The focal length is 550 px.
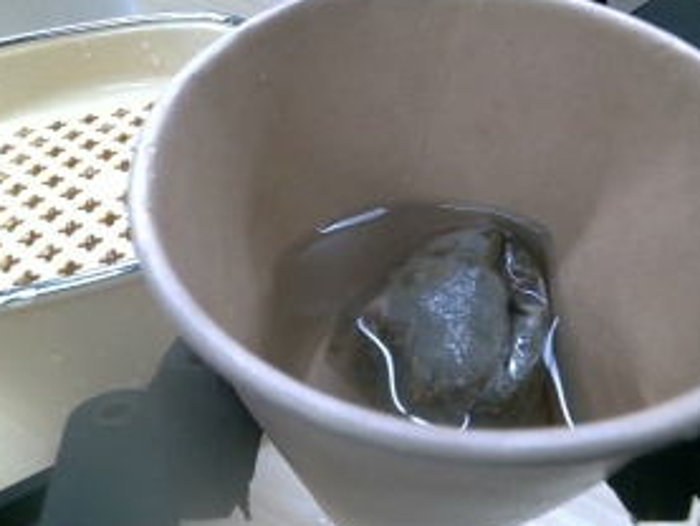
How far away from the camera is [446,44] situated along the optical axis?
0.092 meters

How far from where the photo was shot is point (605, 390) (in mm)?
91

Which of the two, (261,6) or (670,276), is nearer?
(670,276)

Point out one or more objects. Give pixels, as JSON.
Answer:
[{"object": "wet tea bag", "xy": [456, 324]}]

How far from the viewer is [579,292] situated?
0.337ft

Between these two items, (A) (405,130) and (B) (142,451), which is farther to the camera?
(A) (405,130)

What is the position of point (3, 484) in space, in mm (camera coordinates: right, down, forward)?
(-144, 92, 228)

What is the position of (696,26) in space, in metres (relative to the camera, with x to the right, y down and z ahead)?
(0.639, -0.436, 1.000)

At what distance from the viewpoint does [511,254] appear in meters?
0.120

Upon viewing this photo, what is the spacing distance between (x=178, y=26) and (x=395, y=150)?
0.514 feet

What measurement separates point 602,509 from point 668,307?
0.554 ft

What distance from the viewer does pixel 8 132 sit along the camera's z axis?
8.62 inches

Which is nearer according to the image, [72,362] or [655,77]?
[655,77]

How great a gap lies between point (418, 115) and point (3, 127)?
19.0cm

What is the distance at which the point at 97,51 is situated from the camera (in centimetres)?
22.6

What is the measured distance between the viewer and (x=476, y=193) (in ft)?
0.390

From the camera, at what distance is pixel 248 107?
0.273 feet
